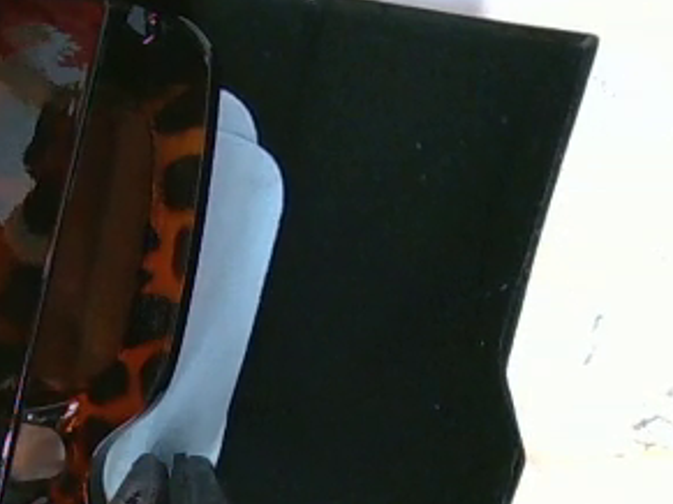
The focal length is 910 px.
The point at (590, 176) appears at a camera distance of 15.2 cm.
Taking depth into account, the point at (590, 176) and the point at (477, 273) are 2.5 cm apart.
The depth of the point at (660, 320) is 15.9 cm.
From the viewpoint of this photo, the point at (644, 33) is 14.8 cm away.
